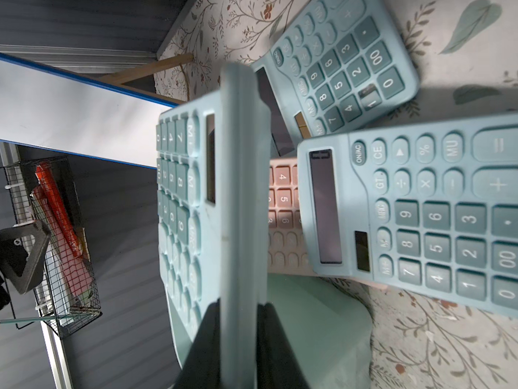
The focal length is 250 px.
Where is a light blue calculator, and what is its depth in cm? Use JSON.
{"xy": [427, 203], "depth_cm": 17.3}
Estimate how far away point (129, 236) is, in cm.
73.1
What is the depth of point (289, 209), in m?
0.25
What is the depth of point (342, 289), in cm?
28.5
